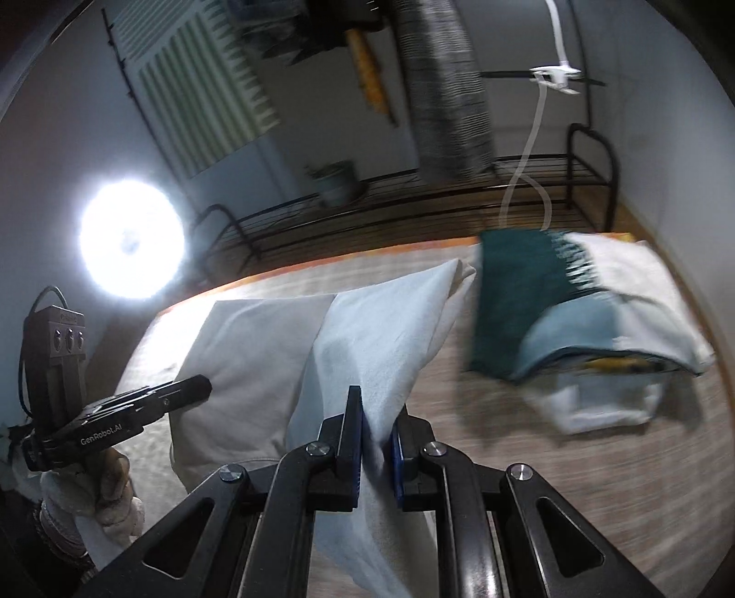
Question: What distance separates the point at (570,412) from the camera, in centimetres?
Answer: 18.6 cm

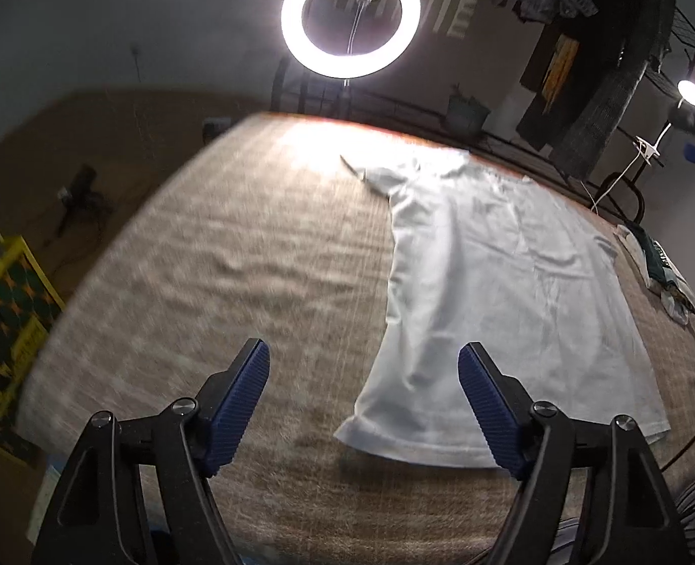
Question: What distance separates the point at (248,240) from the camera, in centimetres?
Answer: 29.3 cm

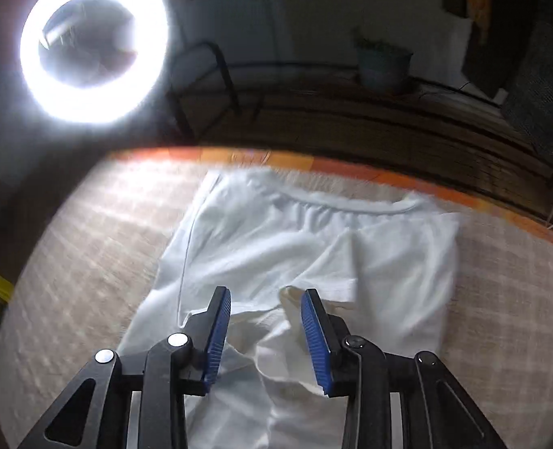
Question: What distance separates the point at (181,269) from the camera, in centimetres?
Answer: 19.7 cm

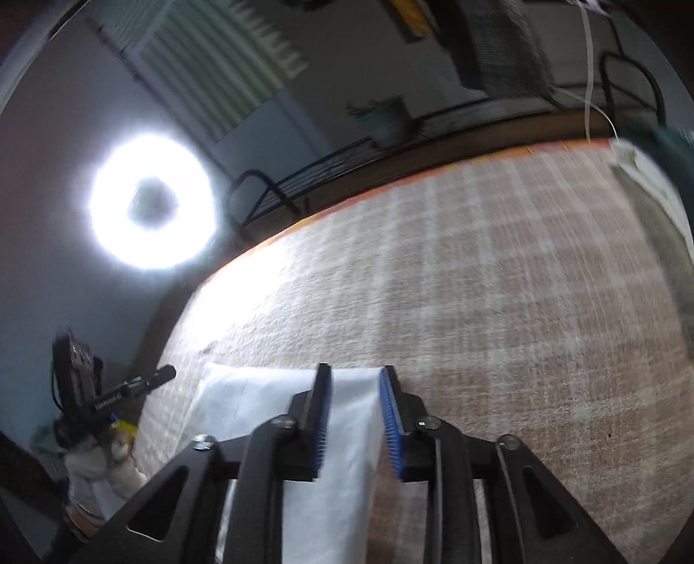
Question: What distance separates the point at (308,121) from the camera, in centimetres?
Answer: 105.8 cm

